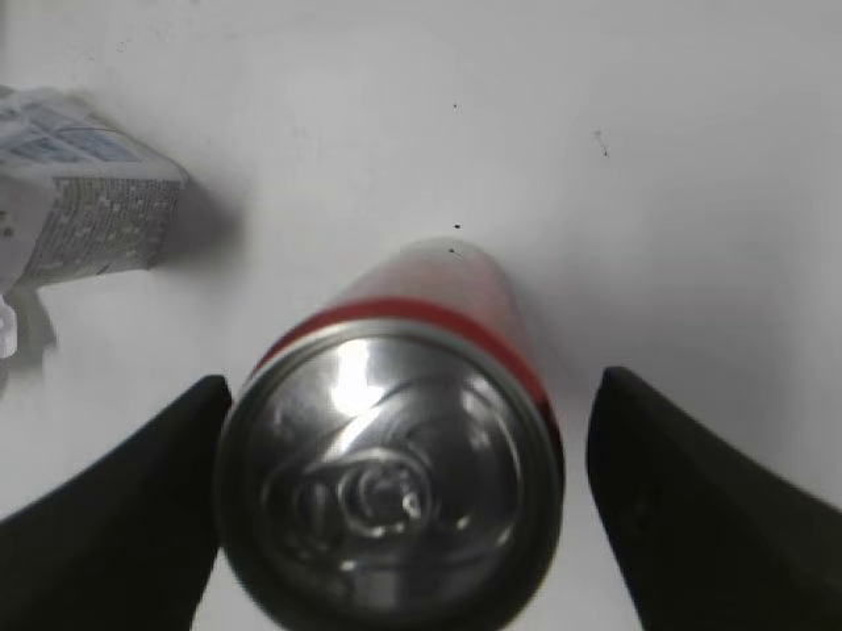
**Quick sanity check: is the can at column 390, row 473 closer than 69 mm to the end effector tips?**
Yes.

